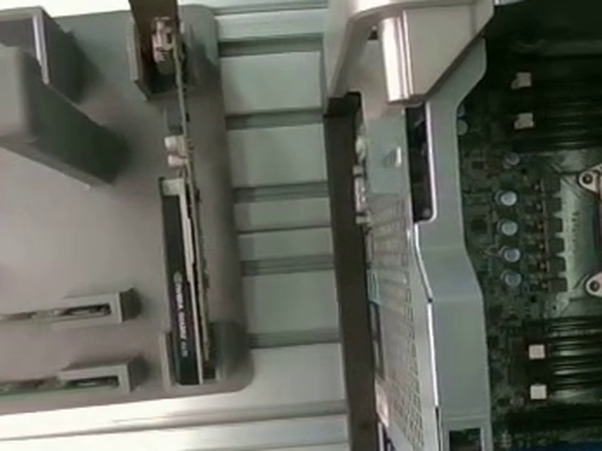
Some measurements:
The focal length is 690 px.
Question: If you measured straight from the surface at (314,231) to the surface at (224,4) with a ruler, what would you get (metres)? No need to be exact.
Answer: 0.13 metres

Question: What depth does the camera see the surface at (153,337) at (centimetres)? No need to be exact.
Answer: 36 centimetres

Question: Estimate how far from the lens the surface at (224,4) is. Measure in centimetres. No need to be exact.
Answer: 38 centimetres

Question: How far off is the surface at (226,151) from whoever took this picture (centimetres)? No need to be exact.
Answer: 37 centimetres

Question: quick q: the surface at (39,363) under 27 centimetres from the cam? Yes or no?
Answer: no

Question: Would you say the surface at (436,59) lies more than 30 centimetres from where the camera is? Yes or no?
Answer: no

